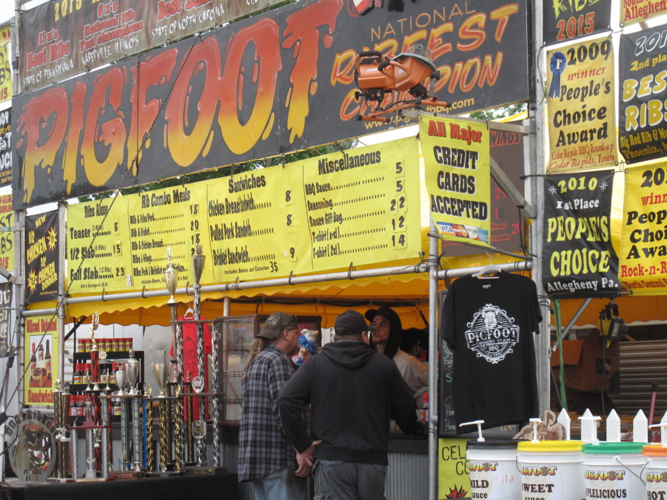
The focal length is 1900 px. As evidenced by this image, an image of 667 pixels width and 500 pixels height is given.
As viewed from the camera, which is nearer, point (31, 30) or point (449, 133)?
point (449, 133)

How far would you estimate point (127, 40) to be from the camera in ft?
74.0

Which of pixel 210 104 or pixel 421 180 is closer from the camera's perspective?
pixel 421 180

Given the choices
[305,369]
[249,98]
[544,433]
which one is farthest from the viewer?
[249,98]

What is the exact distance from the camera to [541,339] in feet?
43.1

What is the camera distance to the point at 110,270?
2156 cm

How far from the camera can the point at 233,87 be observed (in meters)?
19.5

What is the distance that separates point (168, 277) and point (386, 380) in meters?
5.74

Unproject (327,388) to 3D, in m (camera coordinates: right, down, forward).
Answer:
(-0.04, 0.90, 12.24)

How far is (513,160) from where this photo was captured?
48.0 feet

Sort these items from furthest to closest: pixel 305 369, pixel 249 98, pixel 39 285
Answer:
pixel 39 285
pixel 249 98
pixel 305 369

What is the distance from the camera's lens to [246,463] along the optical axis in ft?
43.5

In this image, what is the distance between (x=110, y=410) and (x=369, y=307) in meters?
6.94

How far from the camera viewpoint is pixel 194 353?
19.6 m

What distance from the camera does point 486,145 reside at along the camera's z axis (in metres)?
13.3

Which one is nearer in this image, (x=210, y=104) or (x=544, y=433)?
(x=544, y=433)

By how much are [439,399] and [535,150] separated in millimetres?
2138

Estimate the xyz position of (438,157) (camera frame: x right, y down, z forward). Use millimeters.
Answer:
(703, -624, 12758)

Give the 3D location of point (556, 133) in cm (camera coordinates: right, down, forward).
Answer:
(160, -83, 1359)

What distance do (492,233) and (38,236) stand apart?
1084 centimetres

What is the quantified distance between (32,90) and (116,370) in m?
5.91

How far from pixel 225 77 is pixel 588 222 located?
7.41 m

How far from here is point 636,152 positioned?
12750mm
